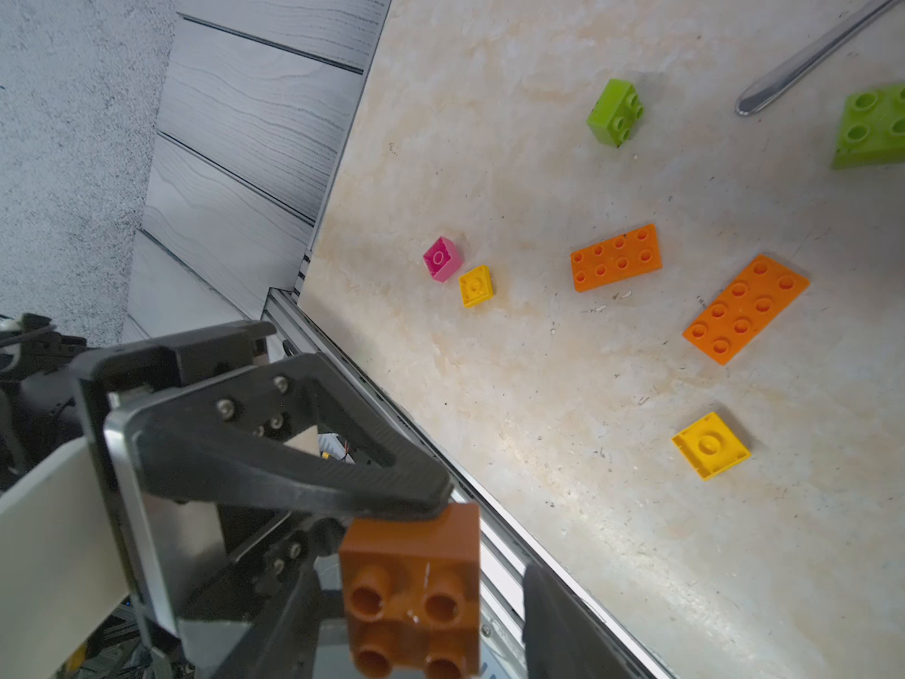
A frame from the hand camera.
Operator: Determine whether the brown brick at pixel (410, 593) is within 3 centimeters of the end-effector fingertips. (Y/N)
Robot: Y
